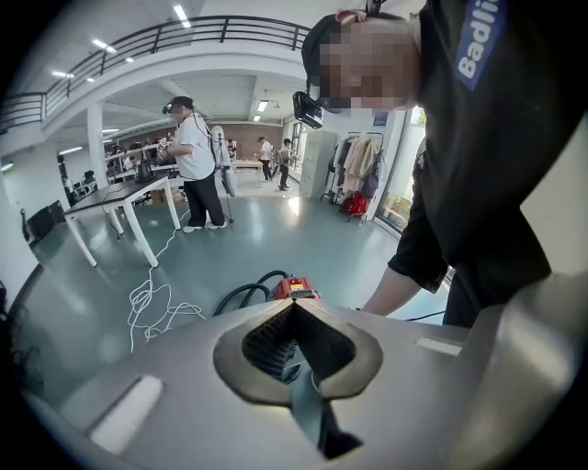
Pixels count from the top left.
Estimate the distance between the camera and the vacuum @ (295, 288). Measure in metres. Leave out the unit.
0.7

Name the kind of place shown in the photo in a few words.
A large indoor workspace

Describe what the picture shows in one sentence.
A fisheye view over a gripper shows a person in dark clothing leaning in on the right, with a red object and dark hose on a green floor, and other people, tables and a clothes rack in the background.

